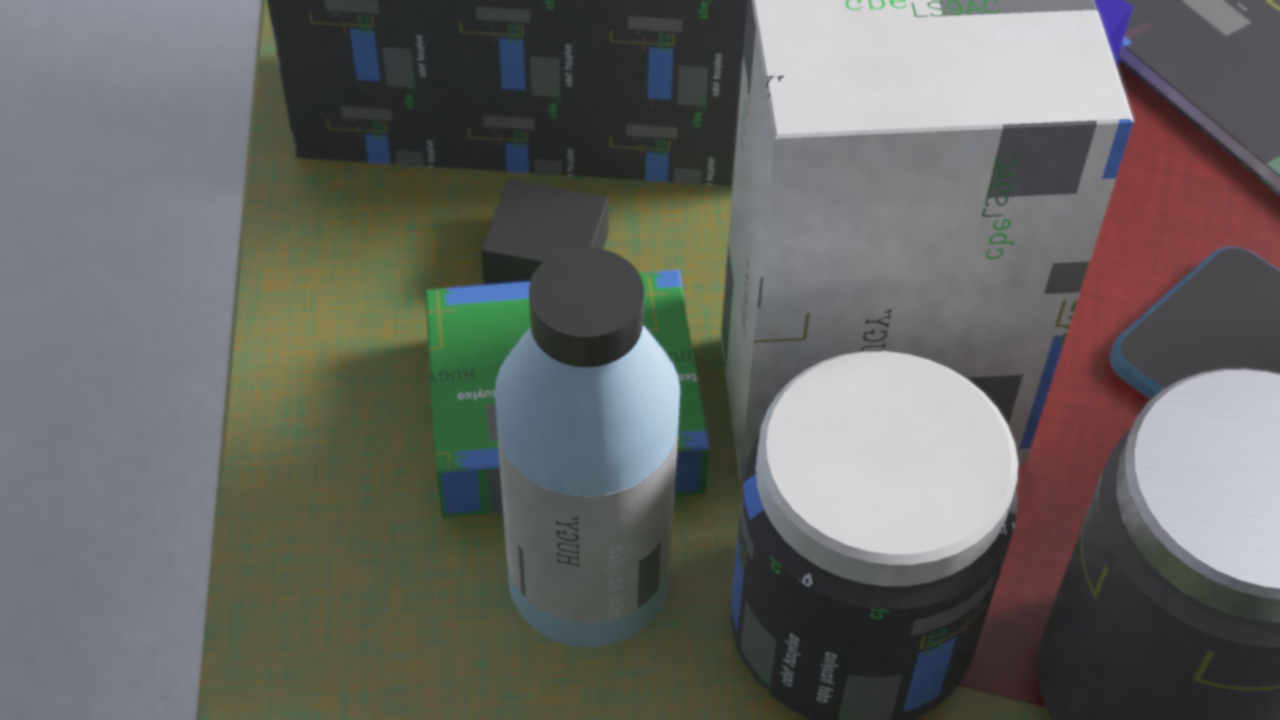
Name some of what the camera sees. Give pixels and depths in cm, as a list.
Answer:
- jar (871, 537): 50.1 cm
- box (916, 192): 52.1 cm

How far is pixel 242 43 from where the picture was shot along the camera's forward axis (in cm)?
168.6

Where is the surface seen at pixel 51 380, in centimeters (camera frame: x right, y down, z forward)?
(-45.0, 1.6, 145.8)

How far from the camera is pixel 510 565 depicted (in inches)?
22.94

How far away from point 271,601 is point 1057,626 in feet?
0.792

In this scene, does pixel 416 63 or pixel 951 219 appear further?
pixel 416 63

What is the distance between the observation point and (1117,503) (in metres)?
0.504

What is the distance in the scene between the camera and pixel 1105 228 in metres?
0.699

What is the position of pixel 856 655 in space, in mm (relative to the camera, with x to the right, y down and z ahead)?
(61, 83, 533)

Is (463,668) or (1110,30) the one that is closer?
(463,668)

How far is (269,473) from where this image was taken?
24.71 inches

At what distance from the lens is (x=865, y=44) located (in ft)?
1.709

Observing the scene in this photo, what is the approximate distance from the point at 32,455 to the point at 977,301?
1020mm

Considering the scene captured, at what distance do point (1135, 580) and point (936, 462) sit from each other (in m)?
0.061

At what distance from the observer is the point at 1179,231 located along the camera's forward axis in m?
0.698

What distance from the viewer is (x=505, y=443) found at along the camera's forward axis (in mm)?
527

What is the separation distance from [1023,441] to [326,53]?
0.275 m
